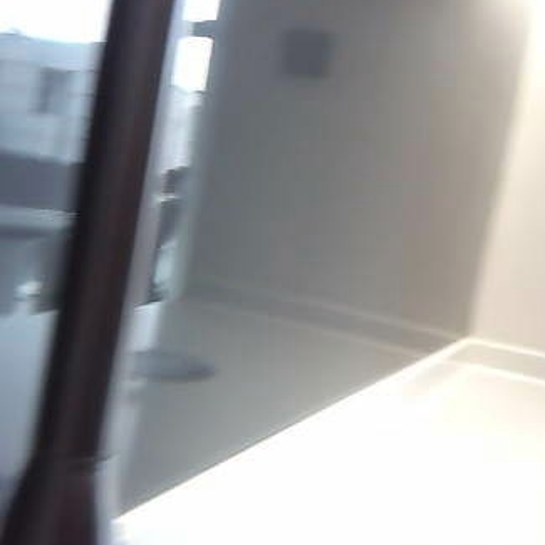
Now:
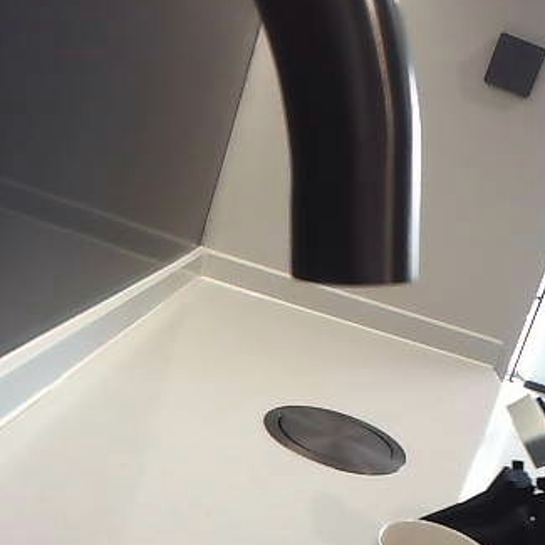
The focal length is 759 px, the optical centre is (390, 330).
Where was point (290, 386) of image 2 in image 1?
out of view
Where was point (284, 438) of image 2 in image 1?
out of view
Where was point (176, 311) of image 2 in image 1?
[453, 392]
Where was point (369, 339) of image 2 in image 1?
out of view
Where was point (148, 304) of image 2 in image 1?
[430, 383]
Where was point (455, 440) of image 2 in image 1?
out of view
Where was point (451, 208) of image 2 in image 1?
out of view
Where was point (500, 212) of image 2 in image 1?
out of view
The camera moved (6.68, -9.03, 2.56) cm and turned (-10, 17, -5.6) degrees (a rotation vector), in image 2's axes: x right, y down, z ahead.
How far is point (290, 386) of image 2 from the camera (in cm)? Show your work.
Same point in image 1: out of view, so can't triangulate
Depth by eye ≈ 98.7 cm
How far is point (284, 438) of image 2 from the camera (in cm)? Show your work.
Same point in image 1: out of view, so can't triangulate
Depth by eye ≈ 81.9 cm
